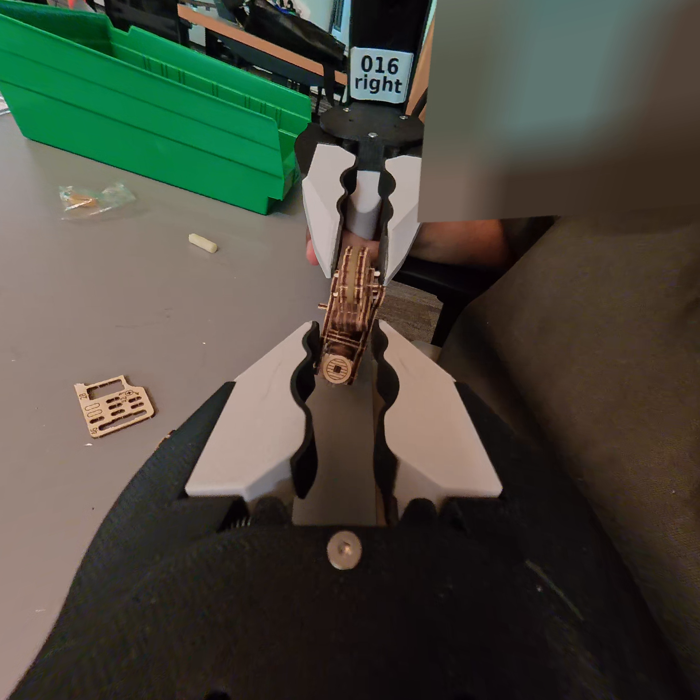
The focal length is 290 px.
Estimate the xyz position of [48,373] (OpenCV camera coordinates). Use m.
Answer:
(-0.171, 0.013, 0.167)

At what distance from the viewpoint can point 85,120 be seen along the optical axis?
30.1 centimetres

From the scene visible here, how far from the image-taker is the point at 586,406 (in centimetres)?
13.5

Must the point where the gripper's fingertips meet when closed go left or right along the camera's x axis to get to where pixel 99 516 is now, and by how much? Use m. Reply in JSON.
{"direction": "left", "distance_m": 0.113}

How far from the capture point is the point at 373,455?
190 millimetres

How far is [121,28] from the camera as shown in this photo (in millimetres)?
2130

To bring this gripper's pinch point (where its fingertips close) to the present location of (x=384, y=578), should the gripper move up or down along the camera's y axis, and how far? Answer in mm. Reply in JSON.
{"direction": "down", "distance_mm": 51}

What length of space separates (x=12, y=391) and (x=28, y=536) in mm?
79

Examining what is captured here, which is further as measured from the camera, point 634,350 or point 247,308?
point 247,308

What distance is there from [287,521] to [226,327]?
7.70 inches

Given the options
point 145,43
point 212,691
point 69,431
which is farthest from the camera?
point 145,43

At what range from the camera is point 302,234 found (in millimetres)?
363

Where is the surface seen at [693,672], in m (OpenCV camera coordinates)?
(0.110, 0.103, 0.094)

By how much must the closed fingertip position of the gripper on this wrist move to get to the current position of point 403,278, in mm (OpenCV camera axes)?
(61, -67, 180)

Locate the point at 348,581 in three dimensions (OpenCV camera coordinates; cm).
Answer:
(0.0, 3.7, 4.7)

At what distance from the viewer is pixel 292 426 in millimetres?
78

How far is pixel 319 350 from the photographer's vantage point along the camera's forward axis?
0.421 ft

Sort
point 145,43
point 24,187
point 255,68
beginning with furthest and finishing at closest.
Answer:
point 255,68
point 145,43
point 24,187

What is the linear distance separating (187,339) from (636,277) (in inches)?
10.40

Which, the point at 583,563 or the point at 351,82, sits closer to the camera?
the point at 583,563

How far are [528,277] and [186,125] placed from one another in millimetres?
350

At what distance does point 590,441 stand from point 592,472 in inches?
0.51

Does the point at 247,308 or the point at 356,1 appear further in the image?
the point at 247,308

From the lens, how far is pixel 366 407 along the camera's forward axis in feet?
0.71

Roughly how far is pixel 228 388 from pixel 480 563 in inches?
3.01

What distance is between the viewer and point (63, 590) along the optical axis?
0.12 meters

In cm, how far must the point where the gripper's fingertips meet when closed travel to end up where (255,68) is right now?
230.9
